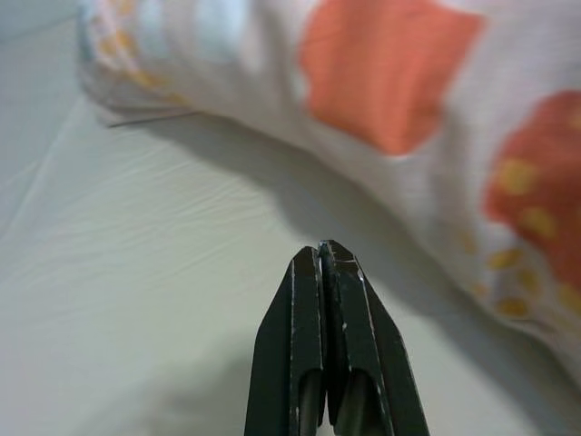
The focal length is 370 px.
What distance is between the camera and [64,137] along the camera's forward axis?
40.3 centimetres

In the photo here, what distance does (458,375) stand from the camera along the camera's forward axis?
16.1cm

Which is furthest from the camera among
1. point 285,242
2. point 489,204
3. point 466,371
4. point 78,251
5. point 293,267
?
point 78,251

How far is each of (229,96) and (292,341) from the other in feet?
0.562

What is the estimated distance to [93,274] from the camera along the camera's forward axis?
272 mm

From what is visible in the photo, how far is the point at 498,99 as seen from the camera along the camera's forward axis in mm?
102

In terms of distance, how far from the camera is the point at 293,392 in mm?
61

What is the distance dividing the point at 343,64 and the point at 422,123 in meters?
0.038

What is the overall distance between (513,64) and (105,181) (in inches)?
13.17

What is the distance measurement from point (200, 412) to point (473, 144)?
6.88 inches

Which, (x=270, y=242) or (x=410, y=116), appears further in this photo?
(x=270, y=242)

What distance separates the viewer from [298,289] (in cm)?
8.0

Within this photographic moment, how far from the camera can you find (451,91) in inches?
4.38

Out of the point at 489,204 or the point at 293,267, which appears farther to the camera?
the point at 489,204

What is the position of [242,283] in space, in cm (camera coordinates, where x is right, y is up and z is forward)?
(-3.0, -4.1, 22.3)

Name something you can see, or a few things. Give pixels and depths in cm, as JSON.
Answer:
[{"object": "pillow", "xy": [390, 82], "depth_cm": 12.4}]

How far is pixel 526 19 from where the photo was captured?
0.319 feet

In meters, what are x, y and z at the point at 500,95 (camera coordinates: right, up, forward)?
(0.058, 0.033, 0.101)
